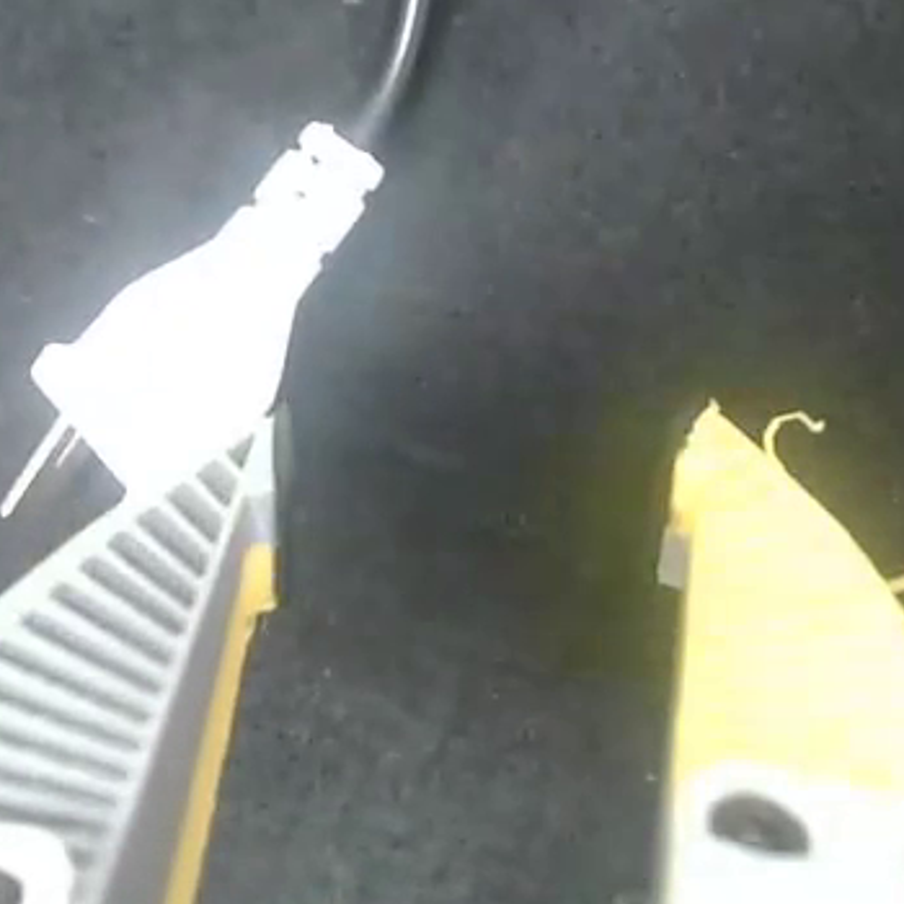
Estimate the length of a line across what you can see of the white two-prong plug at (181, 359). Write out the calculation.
Physical span ≈ 5.3 cm
Opposite edges: (0, 511), (363, 208)
Span in pixels = sqrt((363 - 0)^2 + (511 - 208)^2) = 473 px
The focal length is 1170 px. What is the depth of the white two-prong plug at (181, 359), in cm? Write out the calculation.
Depth = focal length * physical span / span in pixels = 1170 * 5.3 / 473 = 13.1 cm
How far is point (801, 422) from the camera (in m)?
0.13
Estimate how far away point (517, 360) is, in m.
0.13
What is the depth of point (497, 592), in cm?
13.6
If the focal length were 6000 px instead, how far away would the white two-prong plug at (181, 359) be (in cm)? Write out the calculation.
Depth = focal length * physical span / span in pixels = 6000 * 5.3 / 473 = 67.2 cm
